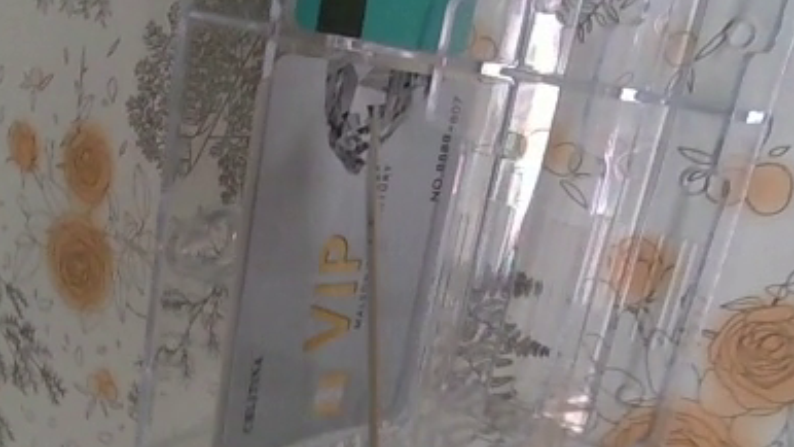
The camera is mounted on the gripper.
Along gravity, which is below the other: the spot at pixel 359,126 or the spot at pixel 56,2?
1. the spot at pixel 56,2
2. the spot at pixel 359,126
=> 1. the spot at pixel 56,2
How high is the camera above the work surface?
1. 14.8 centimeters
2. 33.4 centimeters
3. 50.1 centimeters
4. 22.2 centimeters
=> 4. 22.2 centimeters
